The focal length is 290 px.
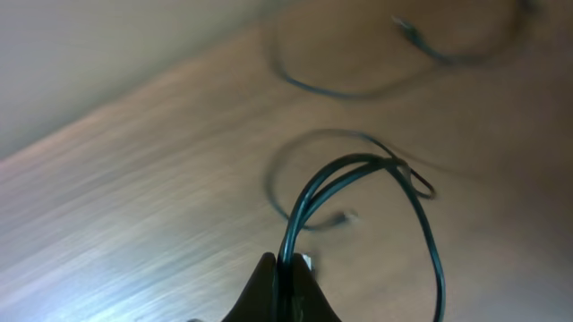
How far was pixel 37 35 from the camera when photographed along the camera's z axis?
27.0 centimetres

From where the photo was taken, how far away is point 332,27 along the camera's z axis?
0.36 meters

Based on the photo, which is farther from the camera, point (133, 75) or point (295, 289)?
point (133, 75)

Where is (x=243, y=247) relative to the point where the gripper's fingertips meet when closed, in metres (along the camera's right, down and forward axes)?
(-0.041, 0.054, 0.202)

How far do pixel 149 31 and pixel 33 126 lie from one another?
0.19 metres

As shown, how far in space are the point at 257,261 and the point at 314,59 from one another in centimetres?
24.0

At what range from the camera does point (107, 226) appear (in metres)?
0.32

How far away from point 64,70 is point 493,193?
18.14 inches

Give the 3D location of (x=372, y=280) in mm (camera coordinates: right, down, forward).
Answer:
(83, 113, 271)

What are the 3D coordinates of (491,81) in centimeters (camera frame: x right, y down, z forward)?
(22.5, -8.5, 31.2)

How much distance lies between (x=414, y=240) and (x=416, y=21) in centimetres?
25.7

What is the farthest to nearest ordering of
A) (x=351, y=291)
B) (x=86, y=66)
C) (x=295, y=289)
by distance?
(x=86, y=66), (x=351, y=291), (x=295, y=289)

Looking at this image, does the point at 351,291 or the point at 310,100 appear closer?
the point at 351,291

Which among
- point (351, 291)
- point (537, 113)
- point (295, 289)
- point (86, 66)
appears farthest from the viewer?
point (86, 66)

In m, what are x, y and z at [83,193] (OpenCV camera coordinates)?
(-0.236, 0.039, 0.340)

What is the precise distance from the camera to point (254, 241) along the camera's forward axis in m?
0.30

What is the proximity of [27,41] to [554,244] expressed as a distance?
0.52m

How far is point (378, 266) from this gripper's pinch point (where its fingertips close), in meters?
0.21

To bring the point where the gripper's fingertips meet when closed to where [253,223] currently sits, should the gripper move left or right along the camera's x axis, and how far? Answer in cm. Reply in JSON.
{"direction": "left", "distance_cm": 3.1}

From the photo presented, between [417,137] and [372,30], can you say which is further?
[372,30]

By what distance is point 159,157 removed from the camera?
1.115ft

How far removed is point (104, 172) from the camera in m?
0.34

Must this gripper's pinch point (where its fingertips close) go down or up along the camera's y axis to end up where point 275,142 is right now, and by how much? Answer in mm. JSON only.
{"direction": "up", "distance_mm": 55}

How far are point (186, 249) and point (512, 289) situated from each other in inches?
12.14

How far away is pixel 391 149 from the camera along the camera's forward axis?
0.30m

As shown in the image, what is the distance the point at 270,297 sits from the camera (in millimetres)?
65

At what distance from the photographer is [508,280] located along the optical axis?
255 millimetres
